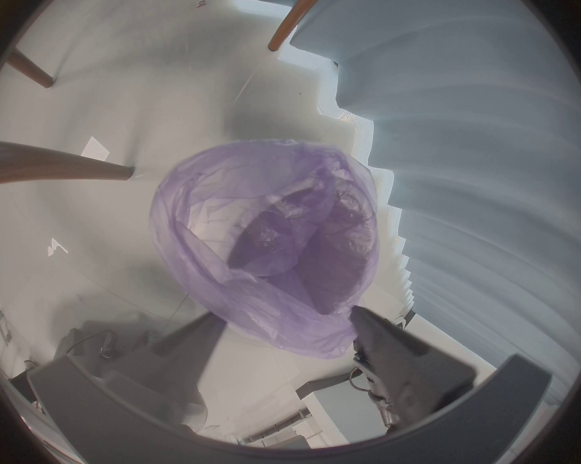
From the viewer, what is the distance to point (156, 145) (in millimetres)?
236

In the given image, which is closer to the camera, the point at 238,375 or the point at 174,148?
the point at 174,148

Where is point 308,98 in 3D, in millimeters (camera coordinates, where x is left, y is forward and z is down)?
(-46, 338, -335)

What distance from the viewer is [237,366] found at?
1.771ft

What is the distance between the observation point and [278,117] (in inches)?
12.88

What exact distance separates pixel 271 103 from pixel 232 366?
2.890 feet

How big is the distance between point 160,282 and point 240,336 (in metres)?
0.32

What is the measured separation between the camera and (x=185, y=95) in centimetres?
22.6

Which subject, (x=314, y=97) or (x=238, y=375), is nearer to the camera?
(x=314, y=97)

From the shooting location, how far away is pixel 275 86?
0.30 metres

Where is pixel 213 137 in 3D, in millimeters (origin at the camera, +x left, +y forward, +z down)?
(156, 285, -192)

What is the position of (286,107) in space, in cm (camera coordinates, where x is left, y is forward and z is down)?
(0.9, 32.5, -29.2)

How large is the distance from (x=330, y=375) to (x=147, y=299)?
1543mm

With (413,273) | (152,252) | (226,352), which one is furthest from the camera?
(413,273)

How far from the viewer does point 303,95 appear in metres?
0.33

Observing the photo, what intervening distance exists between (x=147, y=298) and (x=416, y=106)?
2.453ft

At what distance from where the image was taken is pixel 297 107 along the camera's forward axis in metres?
0.34

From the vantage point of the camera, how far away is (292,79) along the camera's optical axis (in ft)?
0.99

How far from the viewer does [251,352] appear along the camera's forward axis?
546 mm

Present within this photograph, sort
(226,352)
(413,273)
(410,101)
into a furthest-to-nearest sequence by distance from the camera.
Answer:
1. (413,273)
2. (226,352)
3. (410,101)

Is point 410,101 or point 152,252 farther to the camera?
point 152,252

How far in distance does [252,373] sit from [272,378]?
18.1cm

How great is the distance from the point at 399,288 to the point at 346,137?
3.687 ft
